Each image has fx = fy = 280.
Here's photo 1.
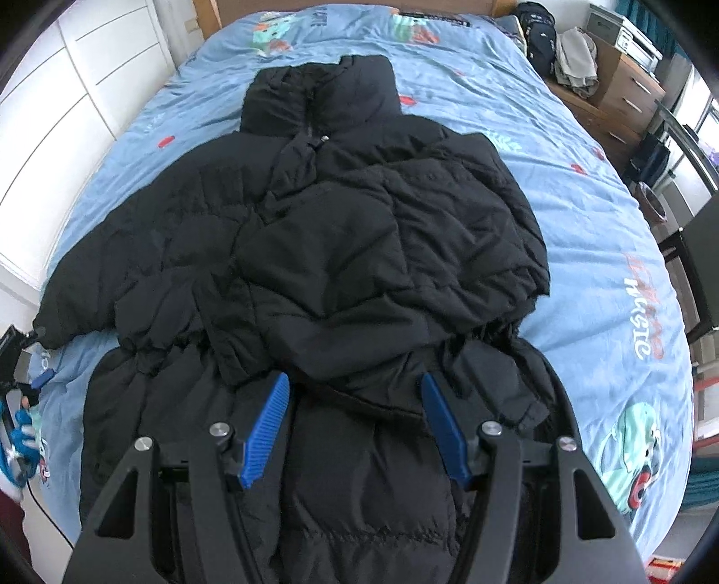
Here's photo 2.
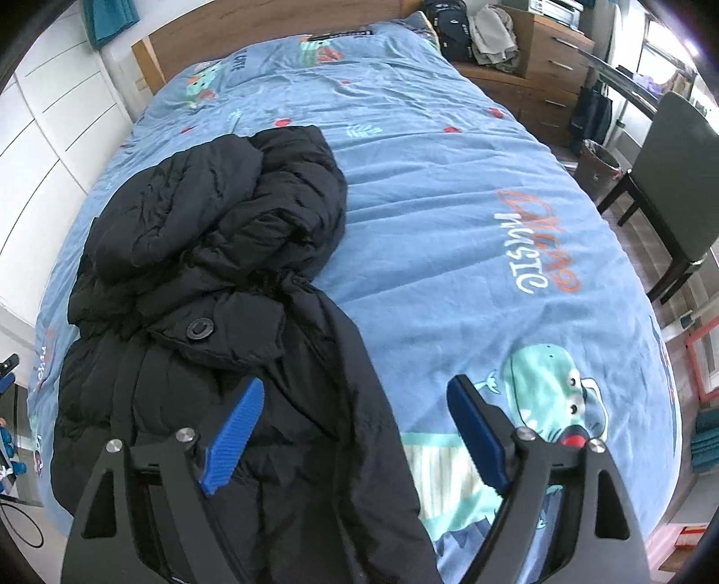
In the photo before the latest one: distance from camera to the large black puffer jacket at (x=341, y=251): 21.0 centimeters
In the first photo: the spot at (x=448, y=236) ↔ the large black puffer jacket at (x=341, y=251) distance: 8.5 centimeters
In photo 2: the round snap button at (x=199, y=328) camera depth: 23.4 centimeters
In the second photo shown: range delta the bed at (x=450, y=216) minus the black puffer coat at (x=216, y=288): 9.5 centimeters
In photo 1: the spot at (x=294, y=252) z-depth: 21.2 centimeters
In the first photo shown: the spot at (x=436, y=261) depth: 20.1 centimeters
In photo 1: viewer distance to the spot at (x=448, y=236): 20.5 centimeters
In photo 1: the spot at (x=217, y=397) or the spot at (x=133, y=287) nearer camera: The spot at (x=217, y=397)
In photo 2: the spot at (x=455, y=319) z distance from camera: 29.2 centimeters
